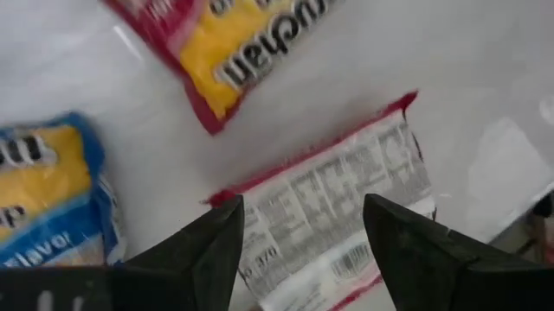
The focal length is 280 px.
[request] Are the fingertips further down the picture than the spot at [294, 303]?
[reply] no
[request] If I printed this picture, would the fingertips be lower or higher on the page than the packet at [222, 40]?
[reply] lower
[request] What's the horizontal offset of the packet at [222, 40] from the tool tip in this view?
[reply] 33 millimeters left
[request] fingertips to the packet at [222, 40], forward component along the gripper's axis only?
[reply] around 22 millimeters
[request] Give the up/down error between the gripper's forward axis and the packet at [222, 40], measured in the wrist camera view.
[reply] 62 millimeters up
